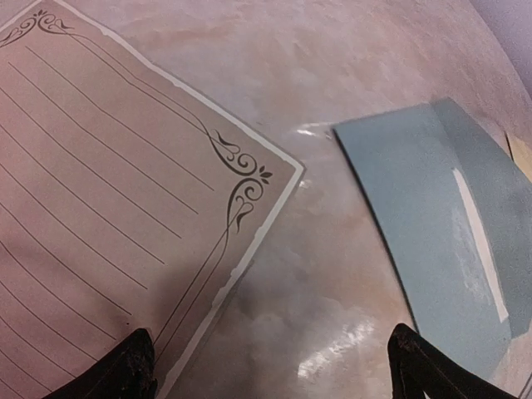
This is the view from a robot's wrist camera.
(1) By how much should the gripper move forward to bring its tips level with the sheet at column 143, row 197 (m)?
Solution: 0.04 m.
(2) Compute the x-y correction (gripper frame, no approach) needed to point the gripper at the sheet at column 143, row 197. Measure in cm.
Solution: 5 cm left, 4 cm up.
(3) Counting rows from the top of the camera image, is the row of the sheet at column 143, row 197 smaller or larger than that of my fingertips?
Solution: Smaller.
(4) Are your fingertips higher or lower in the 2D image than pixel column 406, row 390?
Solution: Higher.
